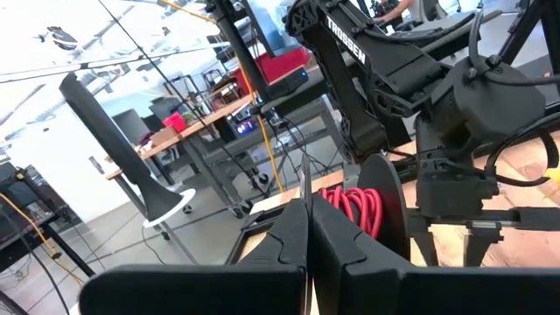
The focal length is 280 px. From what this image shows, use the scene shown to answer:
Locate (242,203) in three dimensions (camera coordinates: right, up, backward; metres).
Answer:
(-0.390, -0.425, -2.802)

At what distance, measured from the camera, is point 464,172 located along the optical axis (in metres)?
0.279

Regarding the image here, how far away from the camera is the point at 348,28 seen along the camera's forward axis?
0.387 metres

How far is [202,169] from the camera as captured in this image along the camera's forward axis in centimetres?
264.1

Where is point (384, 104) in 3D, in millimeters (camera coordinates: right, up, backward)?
(124, 67, -342)

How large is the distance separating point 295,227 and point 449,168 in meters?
0.270

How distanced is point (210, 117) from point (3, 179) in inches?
58.62

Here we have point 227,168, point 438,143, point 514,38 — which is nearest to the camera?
point 438,143

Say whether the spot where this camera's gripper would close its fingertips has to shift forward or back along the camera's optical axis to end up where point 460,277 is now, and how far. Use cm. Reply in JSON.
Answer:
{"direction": "back", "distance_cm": 7.6}

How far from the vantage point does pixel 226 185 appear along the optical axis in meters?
2.720

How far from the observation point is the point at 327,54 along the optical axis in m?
0.515

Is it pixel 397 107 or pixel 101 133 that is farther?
pixel 101 133

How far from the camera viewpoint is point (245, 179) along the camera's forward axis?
3121 mm

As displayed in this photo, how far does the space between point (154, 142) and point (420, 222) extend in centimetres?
266.3

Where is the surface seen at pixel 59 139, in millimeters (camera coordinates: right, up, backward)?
(-3801, 355, -4788)

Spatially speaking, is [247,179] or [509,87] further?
[247,179]

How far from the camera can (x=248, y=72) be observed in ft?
3.328

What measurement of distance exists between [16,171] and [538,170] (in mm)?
2833

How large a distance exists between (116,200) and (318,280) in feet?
19.665

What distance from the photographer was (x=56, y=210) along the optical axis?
2147mm

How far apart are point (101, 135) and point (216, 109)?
1.026 metres

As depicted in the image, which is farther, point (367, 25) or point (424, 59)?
point (367, 25)

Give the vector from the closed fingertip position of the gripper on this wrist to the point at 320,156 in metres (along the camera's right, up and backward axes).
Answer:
(0.331, 0.056, -2.416)

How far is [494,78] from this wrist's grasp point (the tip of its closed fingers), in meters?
0.234

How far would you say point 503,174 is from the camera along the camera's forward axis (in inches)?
18.80

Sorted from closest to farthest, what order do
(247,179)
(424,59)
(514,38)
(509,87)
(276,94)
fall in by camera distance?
1. (509,87)
2. (424,59)
3. (514,38)
4. (276,94)
5. (247,179)

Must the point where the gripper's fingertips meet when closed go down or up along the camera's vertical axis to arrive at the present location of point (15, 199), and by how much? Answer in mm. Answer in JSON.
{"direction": "down", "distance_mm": 256}
